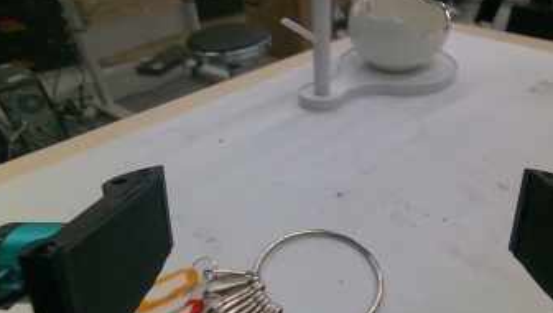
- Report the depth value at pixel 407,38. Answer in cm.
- 42.9 cm
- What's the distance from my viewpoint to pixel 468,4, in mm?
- 2840 mm
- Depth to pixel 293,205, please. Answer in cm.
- 30.8 cm
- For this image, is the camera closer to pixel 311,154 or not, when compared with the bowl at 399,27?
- yes
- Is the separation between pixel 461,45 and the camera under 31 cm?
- no
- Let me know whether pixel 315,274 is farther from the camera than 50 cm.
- no
